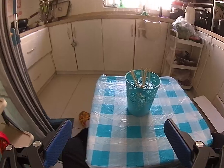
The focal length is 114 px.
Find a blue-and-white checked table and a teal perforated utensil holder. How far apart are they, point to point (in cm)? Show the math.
Blue-and-white checked table: at (137, 141), depth ≈ 36.8 cm
Teal perforated utensil holder: at (142, 95), depth ≈ 38.2 cm
Difference in the image plane ≈ 16.6 cm
Depth difference = 38.2 − 36.8 = 1.4 cm
Straight-line distance = √(difference in the image plane² + depth difference²) = √(16.6² + 1.4²) = 16.7 cm
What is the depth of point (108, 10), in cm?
143.5
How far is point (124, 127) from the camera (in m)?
0.42
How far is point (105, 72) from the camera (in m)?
1.49
